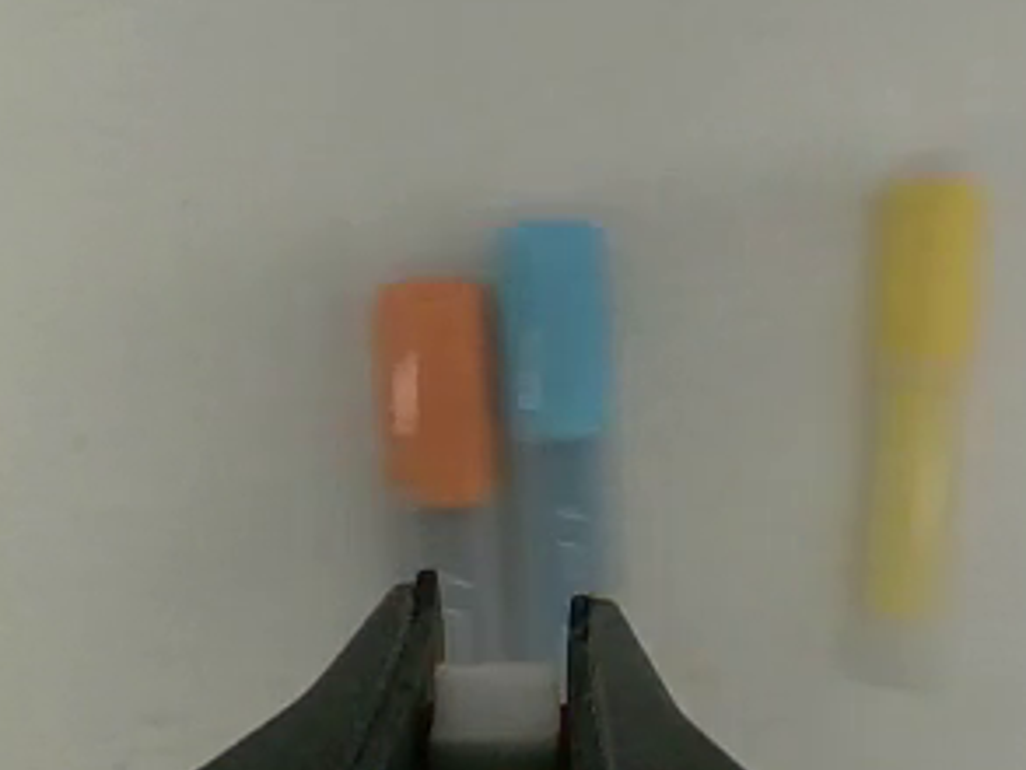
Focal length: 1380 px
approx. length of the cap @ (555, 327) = 4.8 cm
